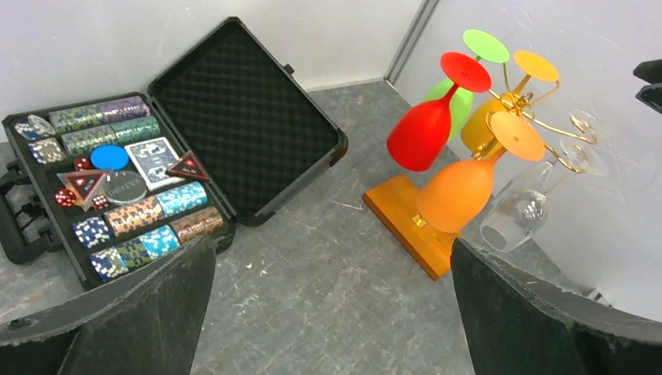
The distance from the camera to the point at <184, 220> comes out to 57.4 centimetres.
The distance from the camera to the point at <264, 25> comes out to 78.4 centimetres.
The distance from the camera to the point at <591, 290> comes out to 84.9 centimetres.
